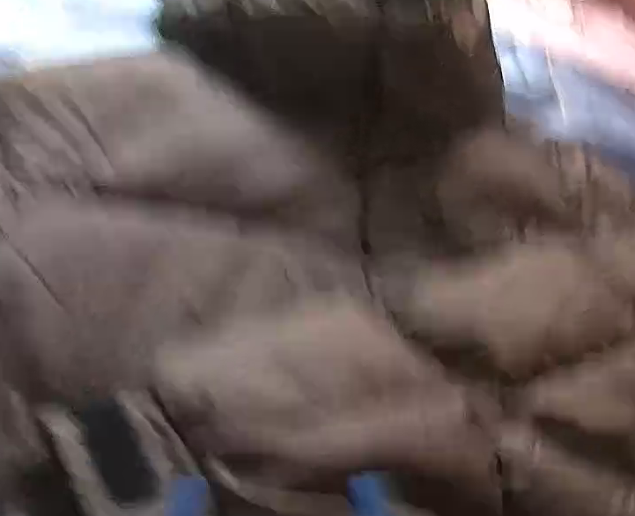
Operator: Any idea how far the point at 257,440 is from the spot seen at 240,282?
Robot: 3 inches
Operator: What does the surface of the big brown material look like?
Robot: It looks puffy and creased, with seams and folds running across it.
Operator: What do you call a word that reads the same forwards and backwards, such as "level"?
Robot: A palindrome
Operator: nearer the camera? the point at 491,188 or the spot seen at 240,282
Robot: the spot seen at 240,282
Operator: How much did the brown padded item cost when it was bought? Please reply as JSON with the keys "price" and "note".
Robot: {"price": null, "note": "The photo can't show what it cost."}
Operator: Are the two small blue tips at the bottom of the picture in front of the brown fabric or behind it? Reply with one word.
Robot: Front
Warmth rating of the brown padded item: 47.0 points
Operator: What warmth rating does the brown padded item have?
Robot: 47.0 points
